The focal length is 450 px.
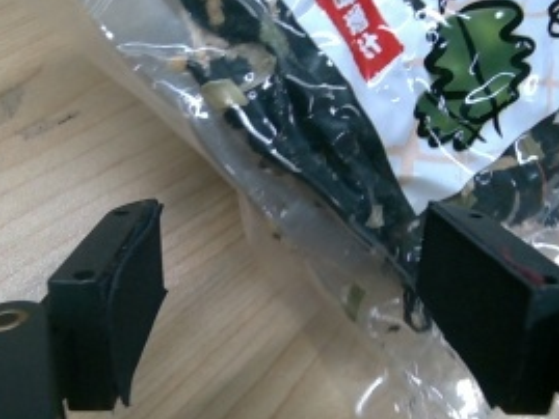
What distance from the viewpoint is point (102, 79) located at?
0.461 feet

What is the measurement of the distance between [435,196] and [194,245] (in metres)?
0.064

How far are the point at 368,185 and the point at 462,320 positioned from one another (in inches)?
1.18

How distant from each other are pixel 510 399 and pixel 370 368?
0.162 ft

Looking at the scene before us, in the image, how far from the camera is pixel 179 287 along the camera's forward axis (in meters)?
0.120

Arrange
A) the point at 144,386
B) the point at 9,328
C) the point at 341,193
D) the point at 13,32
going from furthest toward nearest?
1. the point at 13,32
2. the point at 144,386
3. the point at 341,193
4. the point at 9,328

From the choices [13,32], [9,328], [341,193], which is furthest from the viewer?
[13,32]

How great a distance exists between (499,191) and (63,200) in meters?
0.114

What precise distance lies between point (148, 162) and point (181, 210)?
0.018 m

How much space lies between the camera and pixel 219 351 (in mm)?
115

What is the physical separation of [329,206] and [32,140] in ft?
0.309

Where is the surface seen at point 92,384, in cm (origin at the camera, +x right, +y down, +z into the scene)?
(-2.8, 2.7, 6.6)

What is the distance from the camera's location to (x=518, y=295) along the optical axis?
0.229 feet

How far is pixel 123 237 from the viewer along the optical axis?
77 millimetres

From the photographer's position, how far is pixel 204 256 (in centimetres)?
12.4

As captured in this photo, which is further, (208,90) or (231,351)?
(231,351)

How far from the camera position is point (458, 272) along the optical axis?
0.084m

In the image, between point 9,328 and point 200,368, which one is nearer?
point 9,328

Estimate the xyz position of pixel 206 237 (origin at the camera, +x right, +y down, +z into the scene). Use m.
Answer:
(-0.021, 0.008, 0.126)

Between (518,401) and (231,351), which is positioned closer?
(518,401)

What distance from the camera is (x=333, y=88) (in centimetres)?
9.1

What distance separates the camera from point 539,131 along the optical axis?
12.8cm

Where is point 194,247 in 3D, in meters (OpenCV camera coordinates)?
(-0.024, 0.011, 0.124)
